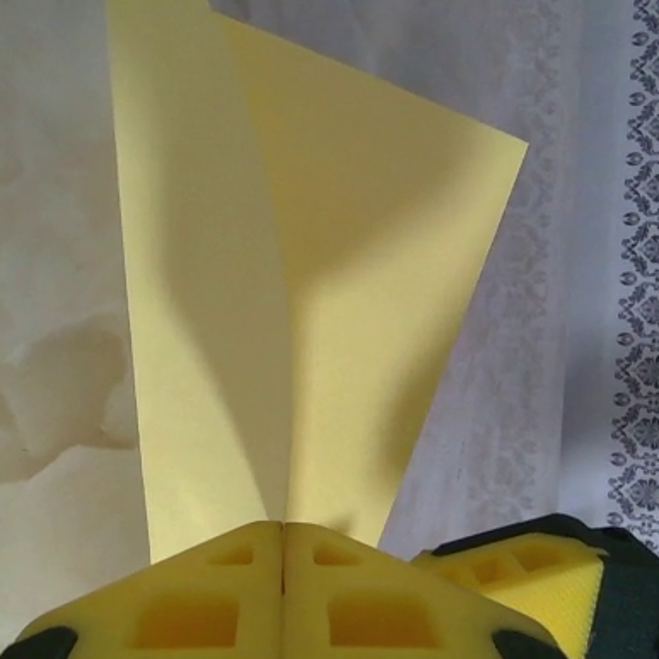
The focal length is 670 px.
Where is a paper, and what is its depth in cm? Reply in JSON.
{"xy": [313, 209], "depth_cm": 11.8}
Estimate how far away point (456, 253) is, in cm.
12.6
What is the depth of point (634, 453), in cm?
65.2
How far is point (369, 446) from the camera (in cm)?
12.8
